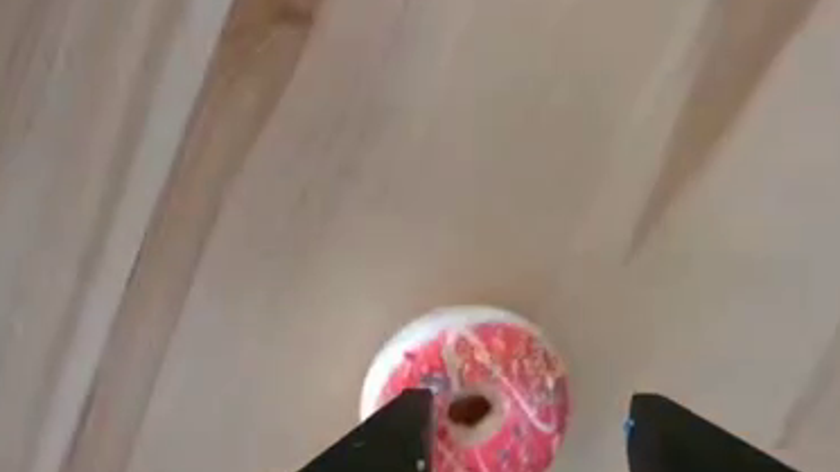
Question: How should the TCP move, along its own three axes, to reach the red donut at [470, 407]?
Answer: Left 1.3 centimetres / down 2.9 centimetres / forward 6.0 centimetres.

